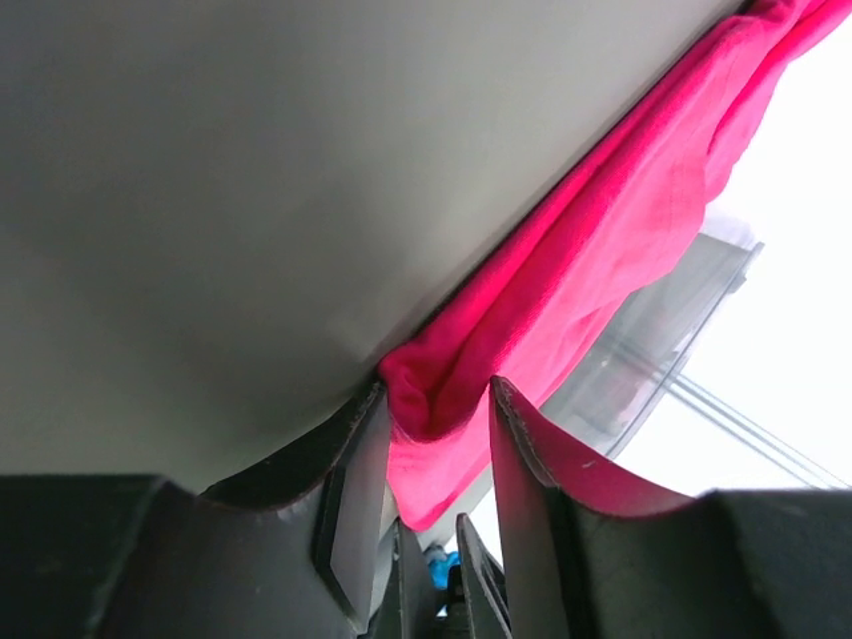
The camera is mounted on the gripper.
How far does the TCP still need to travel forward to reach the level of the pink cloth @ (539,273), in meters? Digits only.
0.031

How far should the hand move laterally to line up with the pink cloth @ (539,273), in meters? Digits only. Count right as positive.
+0.031

